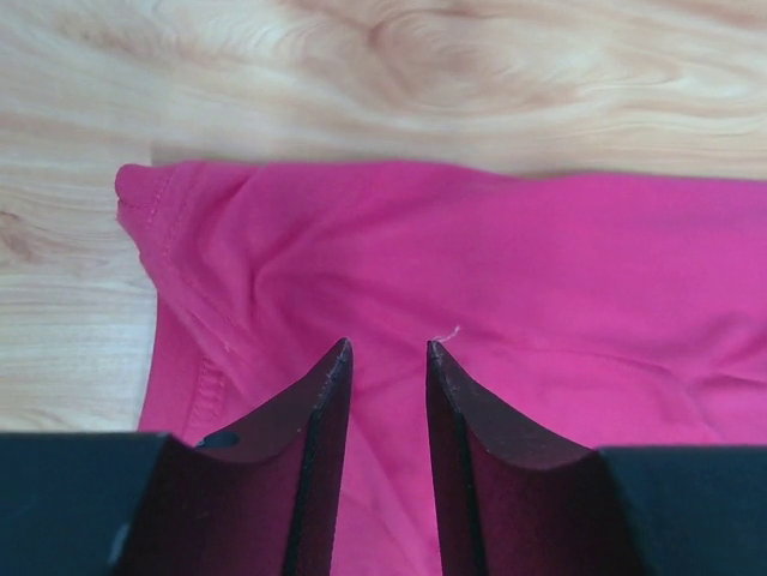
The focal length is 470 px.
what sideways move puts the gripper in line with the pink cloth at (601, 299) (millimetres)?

To be in line with the pink cloth at (601, 299), the fingertips should slide 103 millimetres right.

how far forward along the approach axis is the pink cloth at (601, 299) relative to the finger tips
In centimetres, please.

Projected onto the approach axis, the distance from the fingertips to the pink cloth at (601, 299) comes to 6.5 centimetres.

